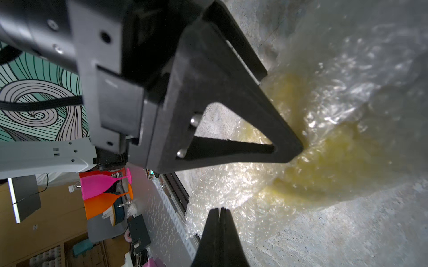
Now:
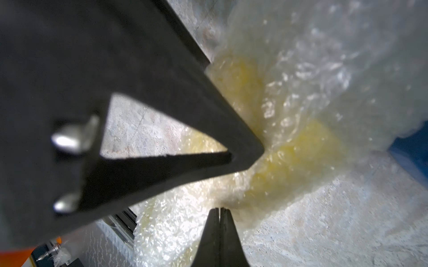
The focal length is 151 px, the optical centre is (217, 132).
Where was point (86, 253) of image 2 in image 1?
[147, 213]
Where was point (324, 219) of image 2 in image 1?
[370, 247]
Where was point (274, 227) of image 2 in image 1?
[310, 238]
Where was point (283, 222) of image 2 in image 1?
[321, 236]
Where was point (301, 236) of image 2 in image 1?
[339, 256]
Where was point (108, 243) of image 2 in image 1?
[164, 209]
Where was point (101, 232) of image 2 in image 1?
[160, 199]
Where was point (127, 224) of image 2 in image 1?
[179, 198]
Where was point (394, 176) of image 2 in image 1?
out of view
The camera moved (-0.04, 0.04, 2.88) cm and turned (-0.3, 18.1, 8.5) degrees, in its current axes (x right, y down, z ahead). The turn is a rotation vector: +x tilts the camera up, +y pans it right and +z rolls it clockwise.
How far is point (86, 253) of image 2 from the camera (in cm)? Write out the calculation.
Same point in image 1: (147, 213)
Lens distortion: small, but non-square pixels can throw off triangulation
Depth ≈ 43.8 cm
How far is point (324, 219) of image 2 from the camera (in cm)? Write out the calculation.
Same point in image 1: (370, 247)
Lens distortion: small, but non-square pixels can throw off triangulation
Depth ≈ 13.7 cm
